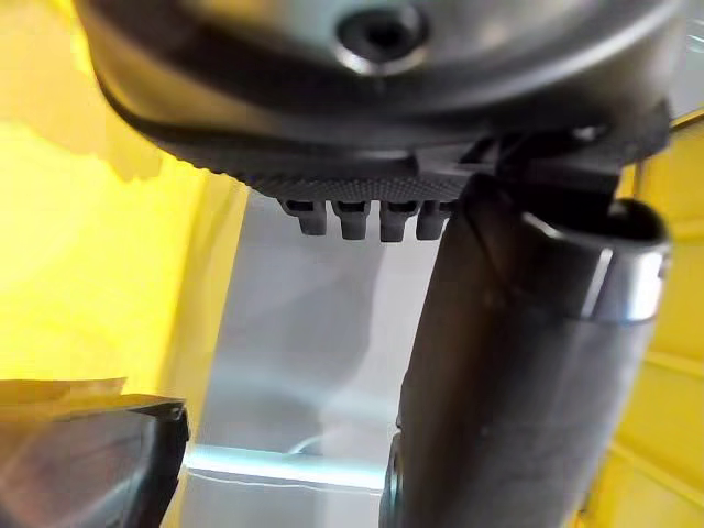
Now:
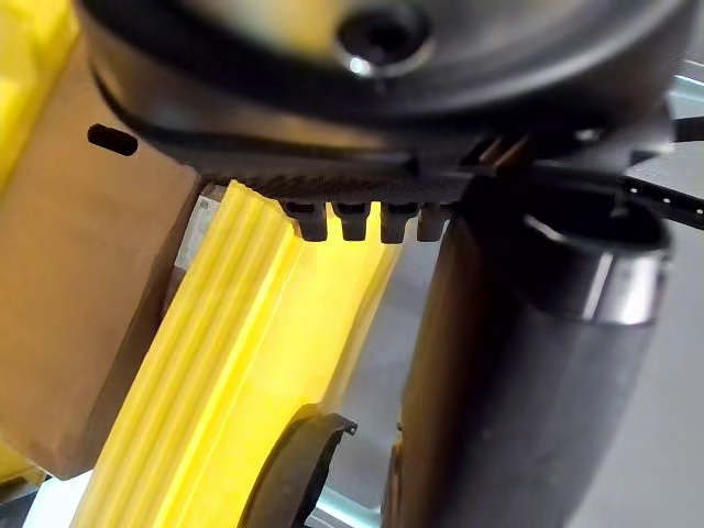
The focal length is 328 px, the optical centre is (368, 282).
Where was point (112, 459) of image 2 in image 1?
out of view
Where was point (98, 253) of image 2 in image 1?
out of view
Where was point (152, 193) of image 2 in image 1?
out of view
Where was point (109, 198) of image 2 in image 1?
out of view
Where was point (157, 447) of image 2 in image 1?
out of view
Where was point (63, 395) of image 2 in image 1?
out of view
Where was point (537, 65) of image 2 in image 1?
on the gripper
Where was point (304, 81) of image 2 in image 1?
on the gripper
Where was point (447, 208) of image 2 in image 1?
on the gripper
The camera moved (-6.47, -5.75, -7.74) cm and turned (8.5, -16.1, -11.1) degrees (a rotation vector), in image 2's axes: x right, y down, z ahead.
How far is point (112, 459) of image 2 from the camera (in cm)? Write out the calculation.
Same point in image 1: out of view, so can't triangulate
Estimated depth ≈ 17.5 cm
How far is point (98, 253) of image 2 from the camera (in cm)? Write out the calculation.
Same point in image 1: out of view, so can't triangulate
Estimated depth ≈ 43.7 cm
